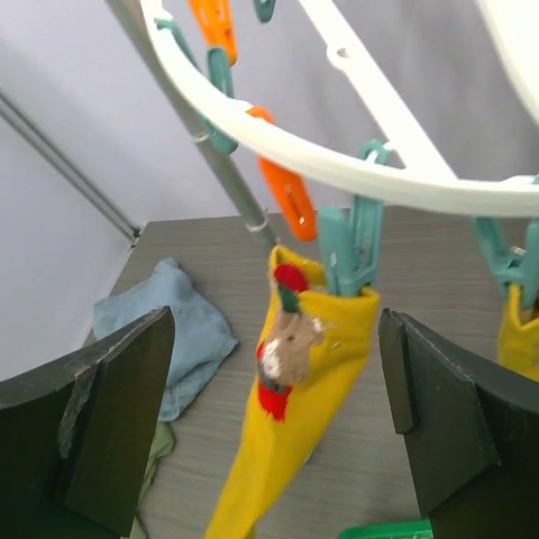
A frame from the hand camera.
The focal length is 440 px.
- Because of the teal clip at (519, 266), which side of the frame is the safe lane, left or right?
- Left
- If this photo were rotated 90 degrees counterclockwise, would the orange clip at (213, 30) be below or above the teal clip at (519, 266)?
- Below
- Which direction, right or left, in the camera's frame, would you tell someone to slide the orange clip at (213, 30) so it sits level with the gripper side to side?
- Right
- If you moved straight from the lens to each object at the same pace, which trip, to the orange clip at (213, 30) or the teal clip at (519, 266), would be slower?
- The orange clip
